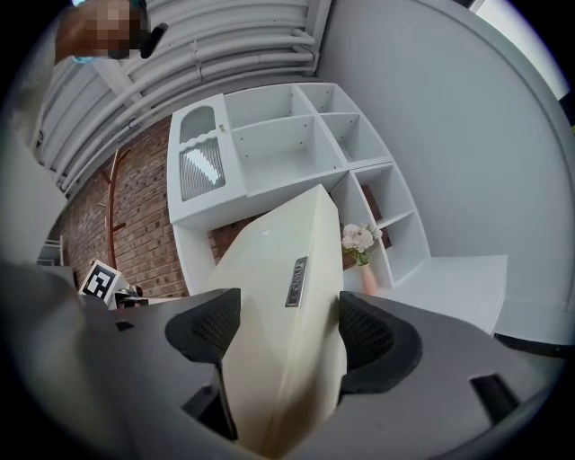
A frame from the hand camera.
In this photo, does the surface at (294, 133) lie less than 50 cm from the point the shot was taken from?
no
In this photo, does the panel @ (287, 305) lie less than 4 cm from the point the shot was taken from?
no
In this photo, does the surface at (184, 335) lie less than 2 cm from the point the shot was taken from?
no
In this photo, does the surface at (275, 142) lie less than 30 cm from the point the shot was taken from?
no
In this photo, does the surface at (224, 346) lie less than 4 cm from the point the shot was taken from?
no
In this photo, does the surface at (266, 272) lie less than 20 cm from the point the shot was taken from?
yes
